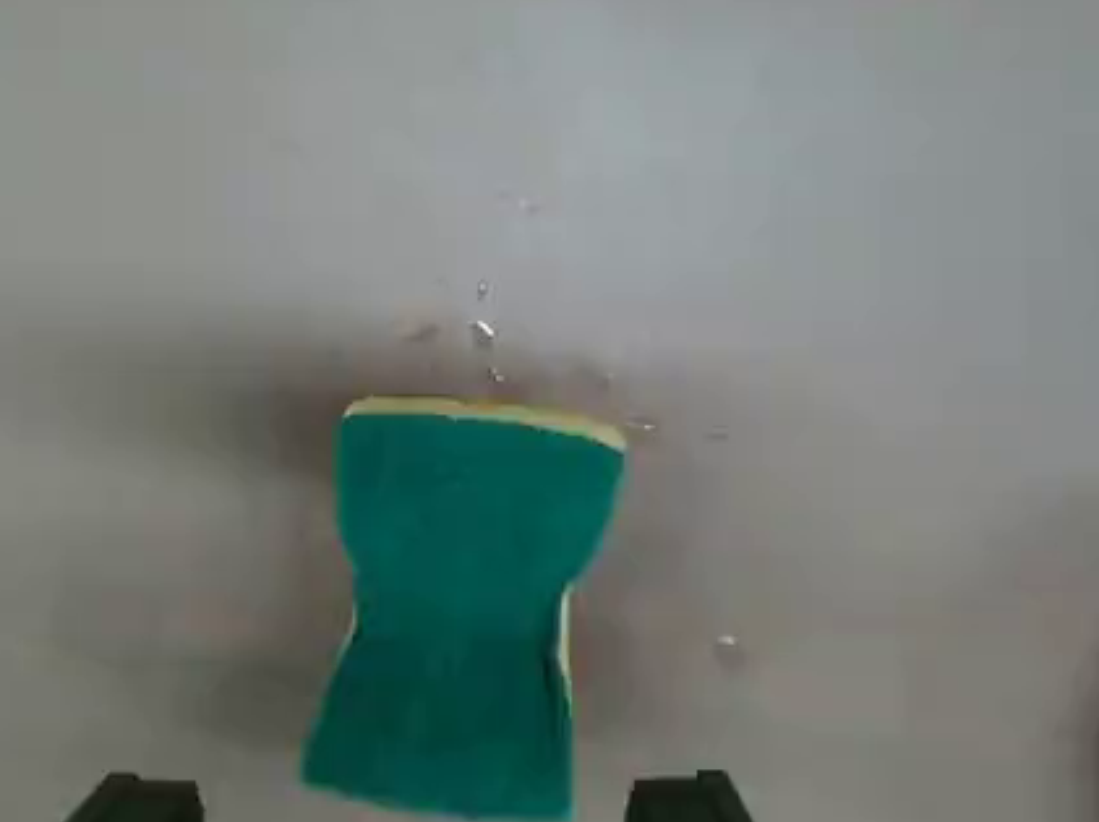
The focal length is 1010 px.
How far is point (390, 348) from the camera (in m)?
0.26
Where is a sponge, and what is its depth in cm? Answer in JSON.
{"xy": [473, 504], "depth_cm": 23.3}
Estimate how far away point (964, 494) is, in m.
0.27
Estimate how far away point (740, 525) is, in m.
0.27
